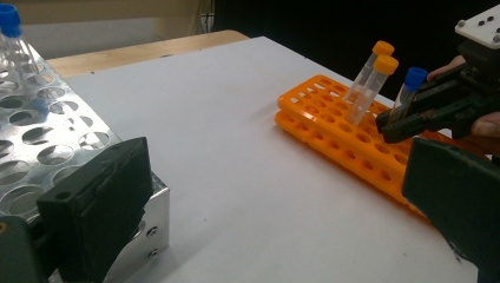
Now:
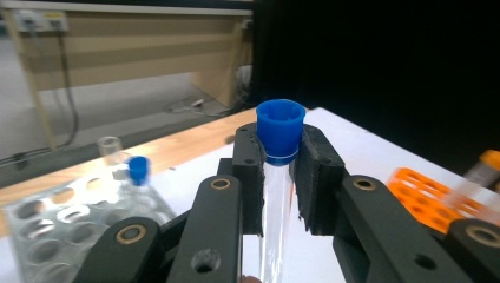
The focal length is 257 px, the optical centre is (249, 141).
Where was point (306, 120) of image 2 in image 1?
[245, 45]
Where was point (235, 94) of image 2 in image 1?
hidden
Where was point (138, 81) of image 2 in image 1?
[96, 29]
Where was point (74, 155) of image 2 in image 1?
hidden
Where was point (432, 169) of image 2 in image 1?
hidden
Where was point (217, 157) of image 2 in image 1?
[144, 65]
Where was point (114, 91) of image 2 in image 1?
[68, 38]
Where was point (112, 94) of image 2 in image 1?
[66, 42]
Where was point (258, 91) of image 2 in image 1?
hidden
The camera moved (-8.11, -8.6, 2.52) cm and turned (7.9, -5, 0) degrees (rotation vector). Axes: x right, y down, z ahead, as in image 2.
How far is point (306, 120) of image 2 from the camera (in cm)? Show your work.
Match in image 1: (245, 45)
Lens distortion: small
With the camera's turn undone = (245, 45) rotated by (-7.9, 5, 0) degrees = (267, 83)
Disparity in x = 267 − 306 = -39 px
Pixels from centre = 267 − 249 = 18 px
Depth = (focal length × move right − pixels from centre × move ahead) ÷ disparity = (257 × (-8.11) − 18 × 2.52) ÷ (-39) = (-2084.27 − 45.36) ÷ (-39) = -2129.63 ÷ (-39) = 54.6 cm
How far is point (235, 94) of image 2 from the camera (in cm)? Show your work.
Match in image 1: hidden, so can't triangulate
Depth ≈ 197.8 cm
